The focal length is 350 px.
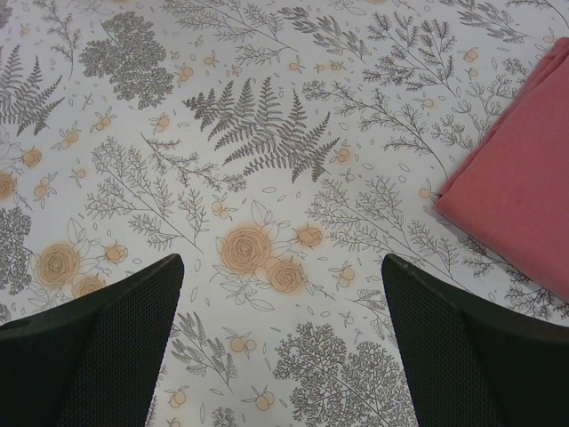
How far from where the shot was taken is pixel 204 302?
291mm

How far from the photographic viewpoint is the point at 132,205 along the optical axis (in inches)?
12.60

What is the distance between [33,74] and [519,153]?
1.562 ft

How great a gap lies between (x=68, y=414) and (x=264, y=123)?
0.291 m

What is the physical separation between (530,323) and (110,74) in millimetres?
409

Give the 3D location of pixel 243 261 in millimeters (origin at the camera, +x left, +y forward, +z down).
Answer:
(35, 298, 37)

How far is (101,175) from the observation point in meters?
0.331

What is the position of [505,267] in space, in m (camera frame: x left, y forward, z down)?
(-0.179, 0.280, 0.040)

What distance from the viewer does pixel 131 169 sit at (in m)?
0.330

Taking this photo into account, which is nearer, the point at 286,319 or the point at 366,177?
the point at 286,319

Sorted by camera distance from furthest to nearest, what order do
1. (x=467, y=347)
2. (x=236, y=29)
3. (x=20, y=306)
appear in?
1. (x=236, y=29)
2. (x=20, y=306)
3. (x=467, y=347)

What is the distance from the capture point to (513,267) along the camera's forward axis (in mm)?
279

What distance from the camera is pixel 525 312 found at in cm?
27.0

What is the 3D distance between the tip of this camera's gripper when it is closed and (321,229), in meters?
0.155

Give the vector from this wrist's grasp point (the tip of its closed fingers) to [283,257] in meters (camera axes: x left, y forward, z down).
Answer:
(0.000, 0.147, 0.015)

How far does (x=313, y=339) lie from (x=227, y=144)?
19.0 centimetres

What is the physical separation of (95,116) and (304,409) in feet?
1.092

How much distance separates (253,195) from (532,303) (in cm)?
24.3

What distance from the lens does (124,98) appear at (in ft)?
1.156

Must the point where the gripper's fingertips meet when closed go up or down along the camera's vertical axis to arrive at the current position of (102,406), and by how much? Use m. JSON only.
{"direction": "down", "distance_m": 0.027}

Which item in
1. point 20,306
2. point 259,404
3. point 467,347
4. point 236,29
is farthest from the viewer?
point 236,29

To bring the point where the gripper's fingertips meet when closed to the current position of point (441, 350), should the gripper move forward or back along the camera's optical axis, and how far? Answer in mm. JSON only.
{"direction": "back", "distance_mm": 56}

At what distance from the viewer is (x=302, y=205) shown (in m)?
0.308

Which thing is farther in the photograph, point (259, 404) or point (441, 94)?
point (441, 94)

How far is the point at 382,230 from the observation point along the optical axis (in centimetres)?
29.6

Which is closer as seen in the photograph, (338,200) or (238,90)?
(338,200)

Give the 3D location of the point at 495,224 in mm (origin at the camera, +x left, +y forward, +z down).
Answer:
(-159, 262, 5)
